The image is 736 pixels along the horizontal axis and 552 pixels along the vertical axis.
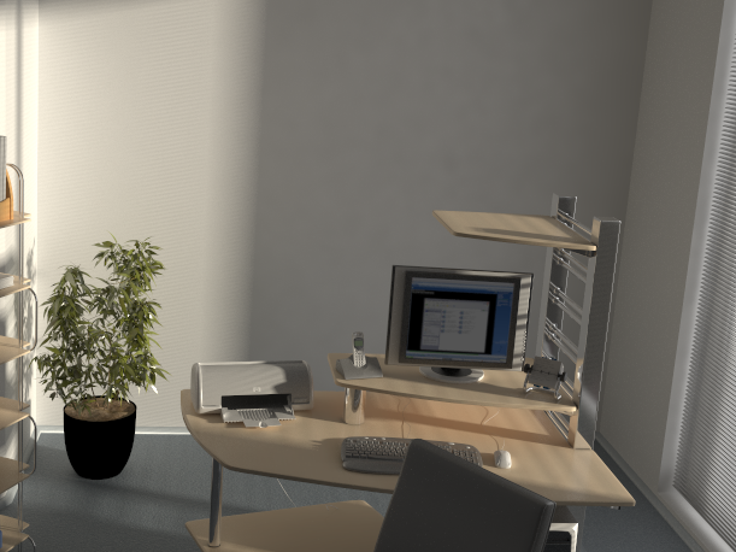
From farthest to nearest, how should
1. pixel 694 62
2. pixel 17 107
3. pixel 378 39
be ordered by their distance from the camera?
pixel 378 39, pixel 694 62, pixel 17 107

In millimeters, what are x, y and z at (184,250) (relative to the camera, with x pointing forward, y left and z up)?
(5355, 915, 131)

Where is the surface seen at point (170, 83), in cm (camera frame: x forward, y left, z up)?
(514, 95, 93)

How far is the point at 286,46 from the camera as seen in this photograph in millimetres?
5171

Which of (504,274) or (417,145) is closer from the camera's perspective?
(504,274)

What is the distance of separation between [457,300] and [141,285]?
1.68 meters

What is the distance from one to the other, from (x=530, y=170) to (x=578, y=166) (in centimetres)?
26

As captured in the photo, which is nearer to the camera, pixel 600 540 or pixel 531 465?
pixel 531 465

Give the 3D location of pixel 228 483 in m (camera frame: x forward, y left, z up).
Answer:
(5.04, 0.65, -0.97)

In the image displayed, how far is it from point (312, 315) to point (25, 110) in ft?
5.68

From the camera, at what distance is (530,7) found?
17.3 feet

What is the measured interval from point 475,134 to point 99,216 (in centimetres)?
192

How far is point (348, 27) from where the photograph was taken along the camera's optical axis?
17.0ft

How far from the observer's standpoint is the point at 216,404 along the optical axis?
388cm

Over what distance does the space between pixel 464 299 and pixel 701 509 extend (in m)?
1.77

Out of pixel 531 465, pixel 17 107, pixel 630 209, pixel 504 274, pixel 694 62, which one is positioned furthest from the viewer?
pixel 630 209

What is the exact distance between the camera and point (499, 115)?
540 cm

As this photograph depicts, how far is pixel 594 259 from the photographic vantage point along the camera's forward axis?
12.0 ft

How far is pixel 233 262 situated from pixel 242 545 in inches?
72.1

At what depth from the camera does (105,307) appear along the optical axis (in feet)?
16.4

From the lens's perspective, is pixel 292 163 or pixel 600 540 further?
pixel 292 163

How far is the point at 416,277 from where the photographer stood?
3867mm

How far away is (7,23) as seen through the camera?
4268 mm
